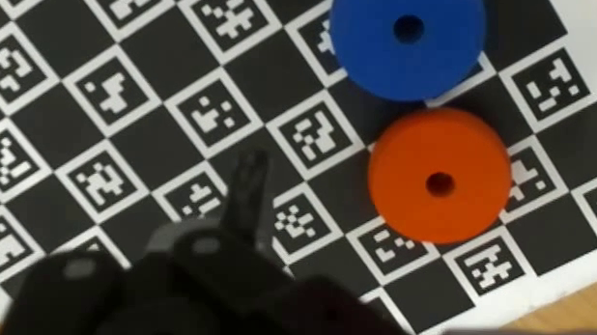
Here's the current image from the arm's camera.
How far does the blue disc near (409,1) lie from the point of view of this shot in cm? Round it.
about 17 centimeters

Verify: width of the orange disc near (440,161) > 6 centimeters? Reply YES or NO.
NO

